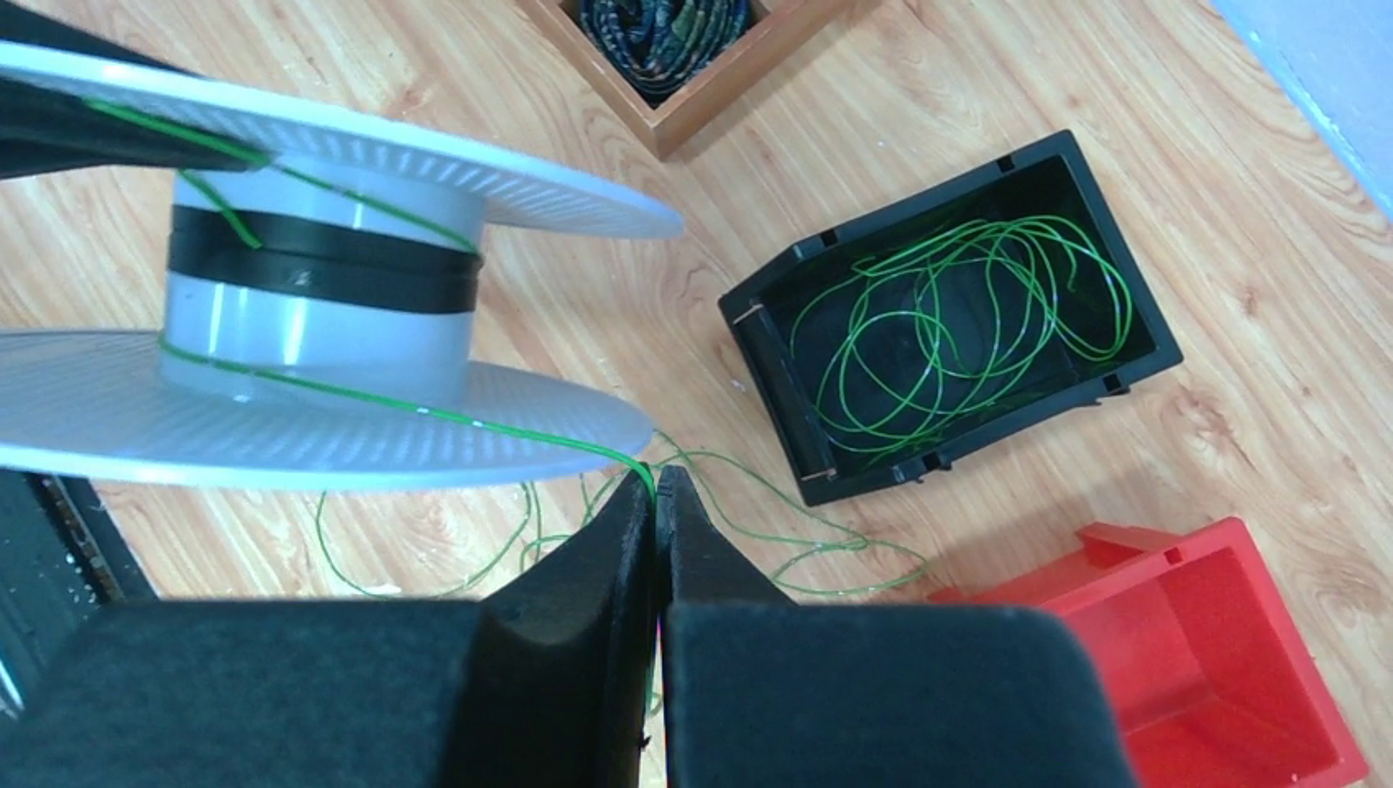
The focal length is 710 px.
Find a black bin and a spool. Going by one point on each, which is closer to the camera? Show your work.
Black bin: pixel (789, 394), depth ≈ 36.2 cm
Spool: pixel (312, 296), depth ≈ 17.1 cm
Depths: 17.1 < 36.2
Closer to the camera: spool
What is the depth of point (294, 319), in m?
0.171
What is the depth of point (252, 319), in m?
0.169
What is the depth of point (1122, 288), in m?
0.318
